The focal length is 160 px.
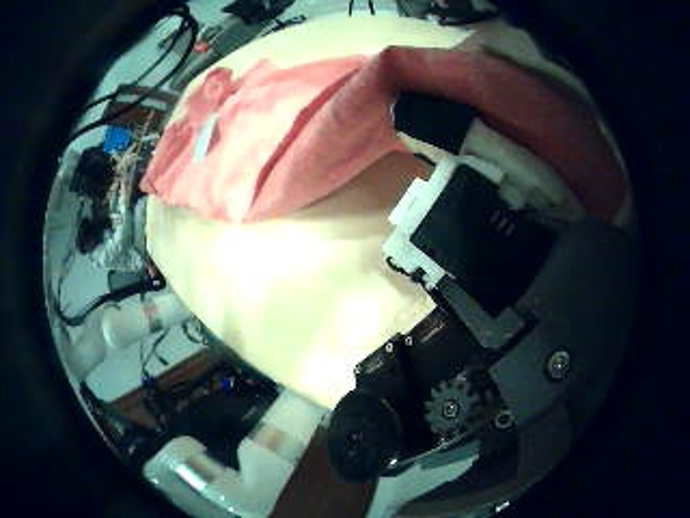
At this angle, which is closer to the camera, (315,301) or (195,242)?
(315,301)

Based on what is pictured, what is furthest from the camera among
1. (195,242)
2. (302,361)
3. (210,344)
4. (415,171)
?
(210,344)

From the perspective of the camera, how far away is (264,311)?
0.764ft

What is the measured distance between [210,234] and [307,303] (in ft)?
0.749

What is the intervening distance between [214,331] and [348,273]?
1.157ft

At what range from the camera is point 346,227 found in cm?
18.1

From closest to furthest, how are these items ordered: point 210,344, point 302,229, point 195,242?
point 302,229
point 195,242
point 210,344

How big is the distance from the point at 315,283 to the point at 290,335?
100mm

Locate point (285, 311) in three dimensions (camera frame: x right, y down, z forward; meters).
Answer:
(-0.077, 0.082, 0.220)

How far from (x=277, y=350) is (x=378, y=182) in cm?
29.0

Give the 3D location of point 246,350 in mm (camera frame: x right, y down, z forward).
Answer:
(-183, 189, 264)

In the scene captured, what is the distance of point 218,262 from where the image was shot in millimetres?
253

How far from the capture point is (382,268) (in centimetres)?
17.5

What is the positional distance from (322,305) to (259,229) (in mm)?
136

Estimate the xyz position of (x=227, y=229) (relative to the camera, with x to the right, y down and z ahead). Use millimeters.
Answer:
(-186, -41, 236)

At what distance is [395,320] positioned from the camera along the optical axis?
177mm

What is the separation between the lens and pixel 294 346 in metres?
0.225

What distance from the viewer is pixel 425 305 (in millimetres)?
165

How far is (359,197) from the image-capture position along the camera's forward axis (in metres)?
0.173

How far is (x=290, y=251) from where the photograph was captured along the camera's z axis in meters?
0.205

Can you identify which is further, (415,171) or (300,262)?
(300,262)

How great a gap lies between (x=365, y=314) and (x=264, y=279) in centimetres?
15.0

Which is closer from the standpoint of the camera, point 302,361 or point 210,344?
point 302,361
